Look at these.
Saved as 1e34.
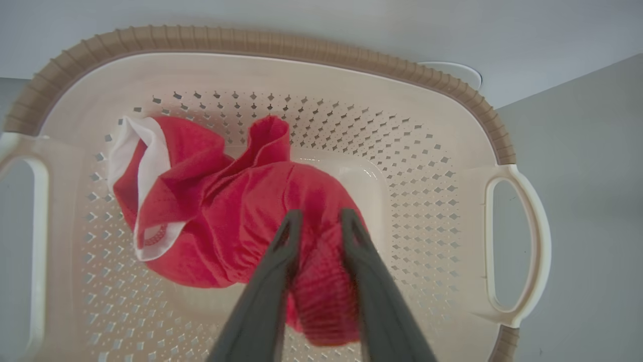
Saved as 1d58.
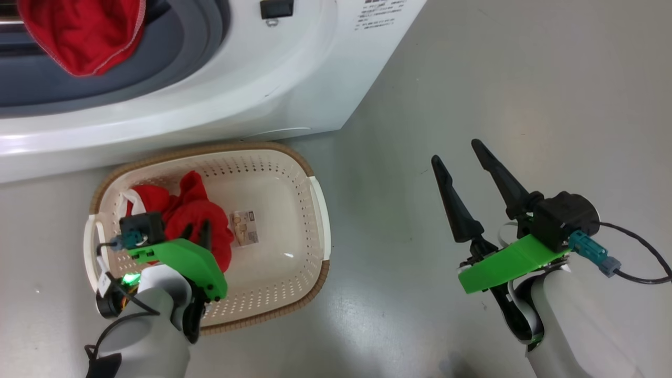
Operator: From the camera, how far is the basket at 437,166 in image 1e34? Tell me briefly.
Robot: About 191 millimeters from the camera.
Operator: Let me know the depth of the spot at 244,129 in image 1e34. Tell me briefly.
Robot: Depth: 214 millimeters.
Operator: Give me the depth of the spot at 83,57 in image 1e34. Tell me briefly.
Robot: 120 millimeters.
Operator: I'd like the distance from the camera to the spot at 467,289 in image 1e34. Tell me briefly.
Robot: That's 171 millimeters.
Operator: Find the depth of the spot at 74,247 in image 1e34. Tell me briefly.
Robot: It's about 161 millimeters away.
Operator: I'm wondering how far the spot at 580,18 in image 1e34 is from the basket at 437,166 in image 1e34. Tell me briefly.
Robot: 116 millimeters or so.
